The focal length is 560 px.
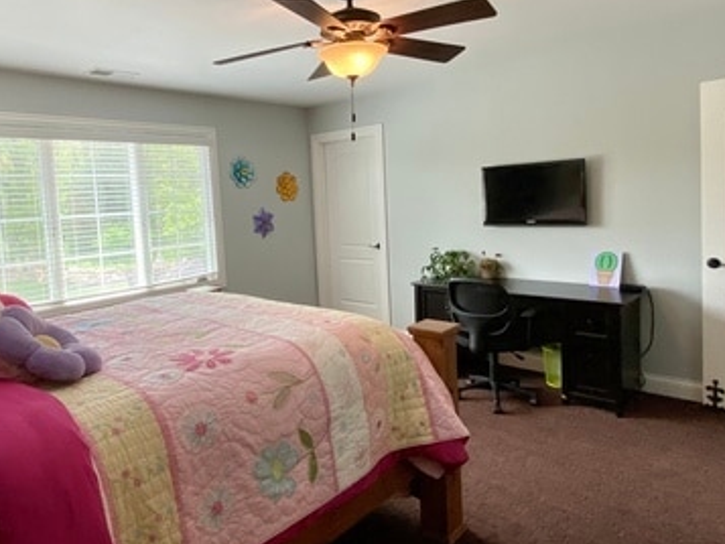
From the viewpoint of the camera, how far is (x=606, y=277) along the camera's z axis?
4034 mm

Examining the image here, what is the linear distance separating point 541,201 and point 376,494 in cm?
271

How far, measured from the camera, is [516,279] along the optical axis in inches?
175

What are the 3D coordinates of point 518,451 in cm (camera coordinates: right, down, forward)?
(80, 95, 321)

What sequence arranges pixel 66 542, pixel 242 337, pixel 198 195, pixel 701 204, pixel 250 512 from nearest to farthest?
pixel 66 542, pixel 250 512, pixel 242 337, pixel 701 204, pixel 198 195

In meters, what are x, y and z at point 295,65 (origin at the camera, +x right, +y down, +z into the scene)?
(-0.47, -1.41, 3.71)

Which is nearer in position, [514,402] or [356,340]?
[356,340]

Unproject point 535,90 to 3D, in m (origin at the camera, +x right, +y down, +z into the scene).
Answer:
(1.21, -1.33, 4.18)

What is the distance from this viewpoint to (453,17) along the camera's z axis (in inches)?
84.8

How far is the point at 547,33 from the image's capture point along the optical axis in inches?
138

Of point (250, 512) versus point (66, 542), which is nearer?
point (66, 542)

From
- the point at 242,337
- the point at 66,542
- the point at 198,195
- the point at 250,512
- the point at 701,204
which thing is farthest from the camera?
the point at 198,195

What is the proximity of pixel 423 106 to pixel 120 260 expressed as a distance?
9.12 ft

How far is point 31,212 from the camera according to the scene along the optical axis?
3551mm

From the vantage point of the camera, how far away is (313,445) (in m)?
1.84

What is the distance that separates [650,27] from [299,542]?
359 cm

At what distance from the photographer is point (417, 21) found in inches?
85.7

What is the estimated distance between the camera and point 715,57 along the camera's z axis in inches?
140

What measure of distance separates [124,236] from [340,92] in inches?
86.4

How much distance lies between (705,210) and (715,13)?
3.75 feet

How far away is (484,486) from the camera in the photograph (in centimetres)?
284

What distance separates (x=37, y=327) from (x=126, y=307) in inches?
42.5

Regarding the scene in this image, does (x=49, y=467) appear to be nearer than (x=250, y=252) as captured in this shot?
Yes
